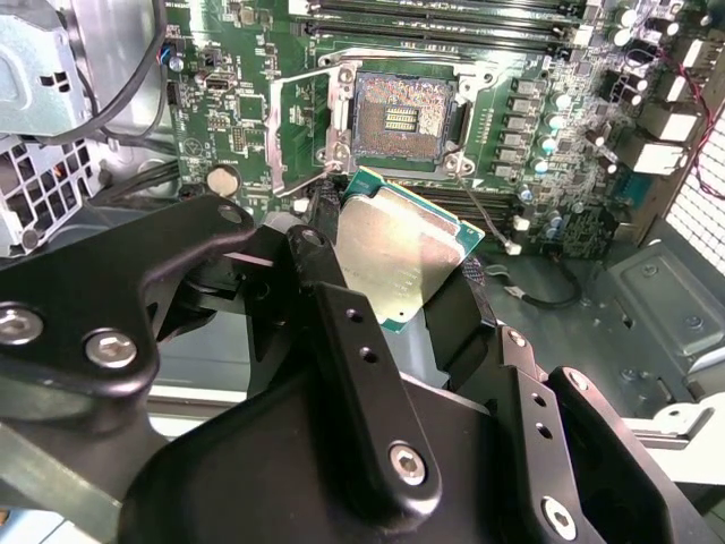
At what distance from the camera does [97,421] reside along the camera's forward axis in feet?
0.199

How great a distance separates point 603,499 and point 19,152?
0.974 feet

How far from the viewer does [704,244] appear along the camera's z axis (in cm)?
23.8

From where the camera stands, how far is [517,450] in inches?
3.07

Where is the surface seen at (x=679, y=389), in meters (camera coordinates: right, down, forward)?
(0.149, 0.056, 0.208)

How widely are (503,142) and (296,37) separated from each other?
0.138 m

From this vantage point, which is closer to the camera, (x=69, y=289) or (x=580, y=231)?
(x=69, y=289)

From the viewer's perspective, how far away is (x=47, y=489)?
5.8 cm

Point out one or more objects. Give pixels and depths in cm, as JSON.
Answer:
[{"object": "cpu", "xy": [397, 255], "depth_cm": 14.3}]

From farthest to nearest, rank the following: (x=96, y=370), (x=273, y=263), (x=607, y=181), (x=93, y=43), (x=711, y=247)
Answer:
1. (x=607, y=181)
2. (x=93, y=43)
3. (x=711, y=247)
4. (x=273, y=263)
5. (x=96, y=370)

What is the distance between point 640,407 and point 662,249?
0.325ft

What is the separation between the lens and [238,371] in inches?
8.40

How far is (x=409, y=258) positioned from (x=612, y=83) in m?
0.204

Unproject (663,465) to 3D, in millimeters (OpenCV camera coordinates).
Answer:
(150, 97, 220)

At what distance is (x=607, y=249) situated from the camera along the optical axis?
315 millimetres

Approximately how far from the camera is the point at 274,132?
278 mm

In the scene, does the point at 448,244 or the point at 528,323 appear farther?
the point at 528,323

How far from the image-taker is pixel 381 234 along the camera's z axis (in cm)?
13.9
